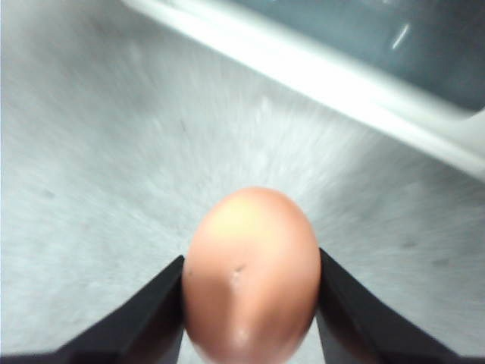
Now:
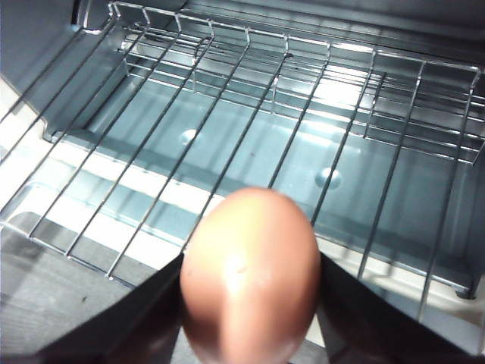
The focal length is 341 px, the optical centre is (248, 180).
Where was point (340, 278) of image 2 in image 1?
on the gripper
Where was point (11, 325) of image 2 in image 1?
[127, 140]
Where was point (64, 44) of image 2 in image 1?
out of view
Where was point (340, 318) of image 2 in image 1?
on the gripper
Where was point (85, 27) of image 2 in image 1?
out of view
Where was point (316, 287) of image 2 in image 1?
on the gripper
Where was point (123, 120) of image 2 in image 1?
out of view
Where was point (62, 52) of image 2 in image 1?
out of view
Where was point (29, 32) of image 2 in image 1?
out of view
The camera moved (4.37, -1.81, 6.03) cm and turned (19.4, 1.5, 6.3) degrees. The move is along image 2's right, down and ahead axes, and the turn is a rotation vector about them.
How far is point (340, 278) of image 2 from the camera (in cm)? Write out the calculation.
Same point in image 1: it moves with the camera, so can't triangulate
Depth by eye ≈ 9.8 cm
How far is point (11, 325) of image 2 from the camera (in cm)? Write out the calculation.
Same point in image 1: (127, 140)
Lens distortion: small
Without the rotation = (127, 140) rotated by (-19.4, -1.5, -6.3) degrees = (116, 272)
Shift in x = 116 − 11 = 105 px
Pixels from centre = 116 − 248 = -132 px
Depth = (focal length × move right − pixels from centre × move ahead) ÷ shift = (341 × 4.37 − (-132) × 6.03) ÷ 105 = (1490.17 − (-795.96)) ÷ 105 = 2286.13 ÷ 105 = 21.8 cm
